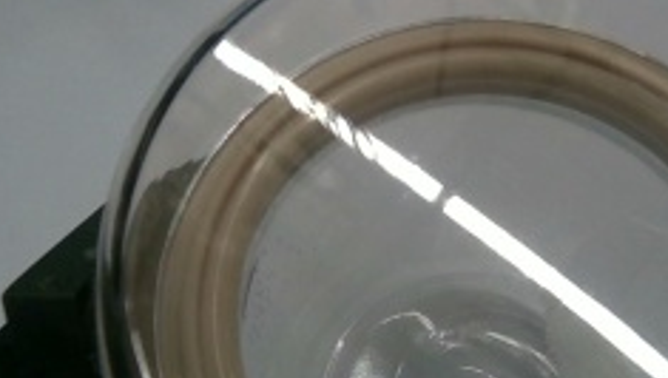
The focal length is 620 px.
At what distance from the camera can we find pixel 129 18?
0.898ft

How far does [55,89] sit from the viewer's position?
25.8 cm

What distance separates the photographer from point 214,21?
26.4 centimetres

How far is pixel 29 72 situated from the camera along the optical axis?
0.265 meters

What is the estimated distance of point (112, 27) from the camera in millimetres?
272

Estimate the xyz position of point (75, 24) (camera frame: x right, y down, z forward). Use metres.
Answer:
(-0.109, -0.071, 0.277)

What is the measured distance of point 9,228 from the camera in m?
0.225

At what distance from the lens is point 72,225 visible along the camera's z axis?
0.727 feet

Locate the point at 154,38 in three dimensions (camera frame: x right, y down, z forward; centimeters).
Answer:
(-7.3, -6.3, 26.5)

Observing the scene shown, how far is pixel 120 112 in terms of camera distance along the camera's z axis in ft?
0.807
